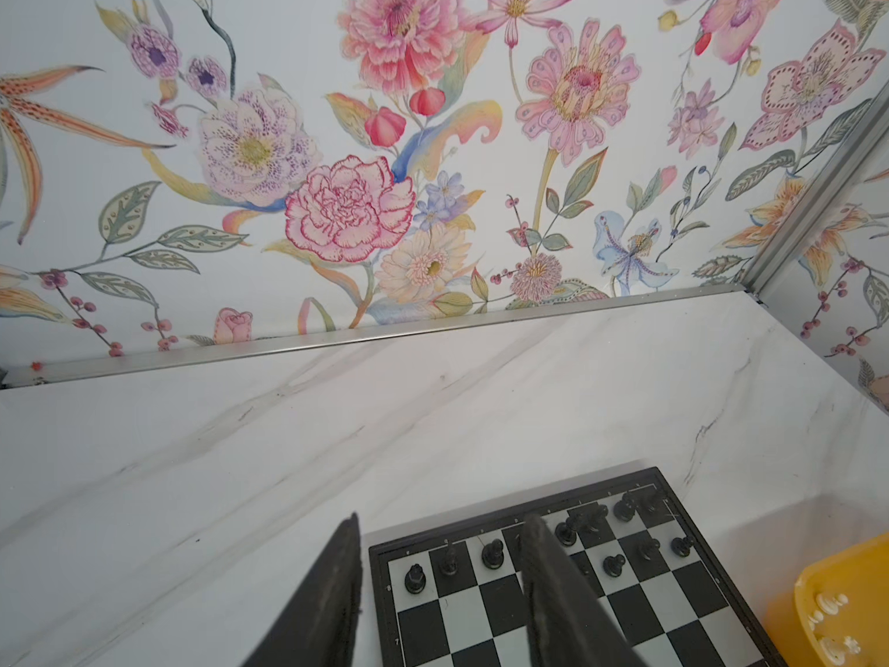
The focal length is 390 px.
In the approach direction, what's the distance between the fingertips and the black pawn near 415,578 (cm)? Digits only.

13.8

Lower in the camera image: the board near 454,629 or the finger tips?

The board near 454,629

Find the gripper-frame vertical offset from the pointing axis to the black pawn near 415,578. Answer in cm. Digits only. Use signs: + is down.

23.6

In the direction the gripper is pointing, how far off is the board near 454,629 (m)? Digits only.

0.116

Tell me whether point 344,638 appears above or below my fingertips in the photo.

Below

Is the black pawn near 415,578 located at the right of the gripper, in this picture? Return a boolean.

False

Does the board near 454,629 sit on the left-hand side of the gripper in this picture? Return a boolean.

False

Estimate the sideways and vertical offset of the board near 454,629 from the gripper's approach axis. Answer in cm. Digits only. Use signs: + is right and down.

(1.2, 26.3)

